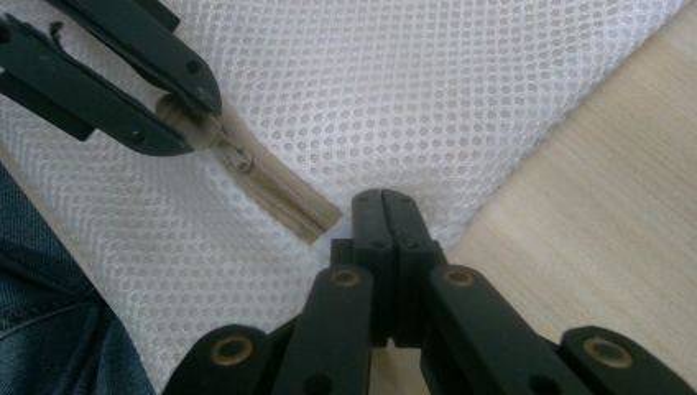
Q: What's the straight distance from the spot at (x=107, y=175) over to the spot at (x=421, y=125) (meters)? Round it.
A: 0.11m
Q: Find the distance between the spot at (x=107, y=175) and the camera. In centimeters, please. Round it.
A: 12cm.
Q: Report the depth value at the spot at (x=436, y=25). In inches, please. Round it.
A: Depth: 5in.
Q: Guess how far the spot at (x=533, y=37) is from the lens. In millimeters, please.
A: I'd estimate 119mm.
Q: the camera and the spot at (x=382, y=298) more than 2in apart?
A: yes
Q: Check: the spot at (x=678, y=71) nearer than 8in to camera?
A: yes
